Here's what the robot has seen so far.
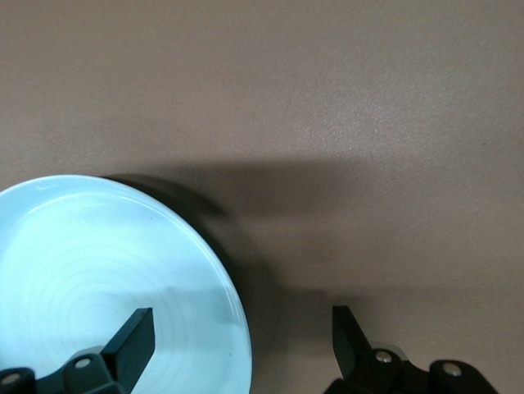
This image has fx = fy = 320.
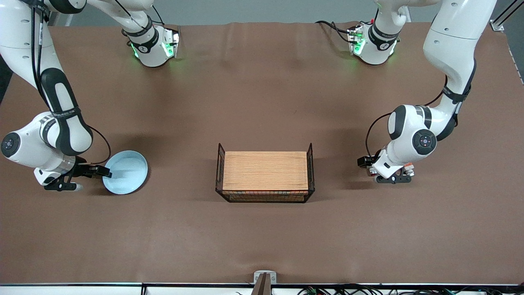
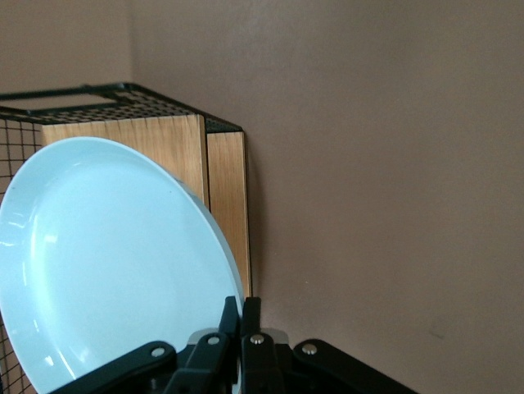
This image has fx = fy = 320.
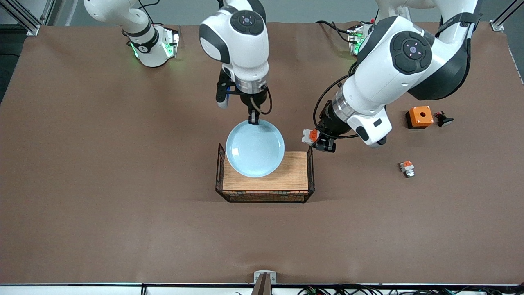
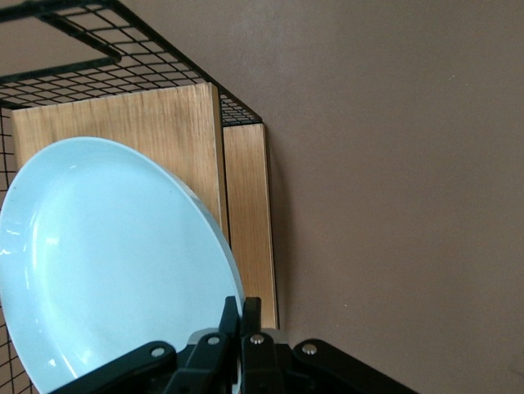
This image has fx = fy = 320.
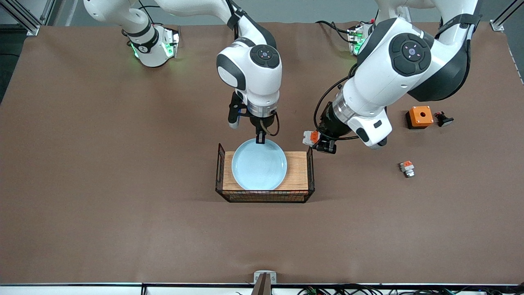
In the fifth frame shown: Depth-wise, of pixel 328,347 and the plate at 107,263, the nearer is pixel 328,347.
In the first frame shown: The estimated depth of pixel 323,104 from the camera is 156 millimeters.
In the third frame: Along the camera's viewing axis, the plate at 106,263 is 191 millimeters out.
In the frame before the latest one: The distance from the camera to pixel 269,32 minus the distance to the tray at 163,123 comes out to 141 millimeters.
